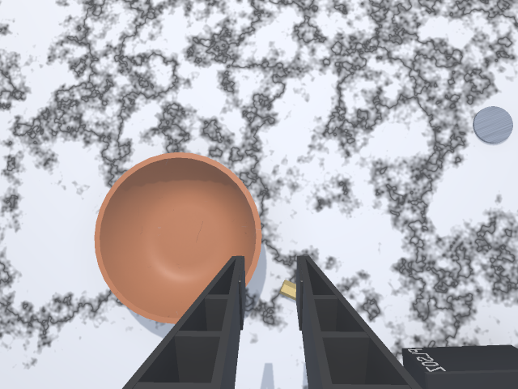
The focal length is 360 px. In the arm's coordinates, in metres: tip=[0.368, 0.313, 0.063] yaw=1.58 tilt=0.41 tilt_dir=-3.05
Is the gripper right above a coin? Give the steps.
Coin: pixel (493, 125)
Spot straight below the gripper: (276, 253)
Offset right in the picture: about 0.129 m
Offset up in the picture: about 0.075 m
Picture right, in the arm's axes = (cos(yaw), sin(yaw)) = (cos(1.58), sin(1.58)) = (-0.009, 1.000)
Picture up, in the arm's axes = (-sin(yaw), cos(yaw)) = (-1.000, -0.009)
Move = offset right * picture right + offset up * picture up = 0.129 * (-0.009, 1.000) + 0.075 * (-1.000, -0.009) = (-0.076, 0.128) m
Target = tip + move = (0.368, 0.313) + (-0.076, 0.128) = (0.292, 0.441) m
Length of the move = sqrt((-0.076)^2 + 0.128^2) = 0.149 m
Lined up (within 0.02 m)? 0.149 >= 0.02, so no
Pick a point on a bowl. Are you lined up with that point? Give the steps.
Bowl: pixel (173, 232)
Spot straight below the gripper: (276, 253)
Offset right in the picture: about -0.063 m
Offset up in the picture: about 0.013 m
Picture right, in the arm's axes = (cos(yaw), sin(yaw)) = (cos(1.58), sin(1.58)) = (-0.009, 1.000)
Picture up, in the arm's axes = (-sin(yaw), cos(yaw)) = (-1.000, -0.009)
Move = offset right * picture right + offset up * picture up = -0.063 * (-0.009, 1.000) + 0.013 * (-1.000, -0.009) = (-0.012, -0.063) m
Target = tip + move = (0.368, 0.313) + (-0.012, -0.063) = (0.356, 0.250) m
Length of the move = sqrt((-0.012)^2 + (-0.063)^2) = 0.064 m
Lined up (within 0.02 m)? 0.064 >= 0.02, so no
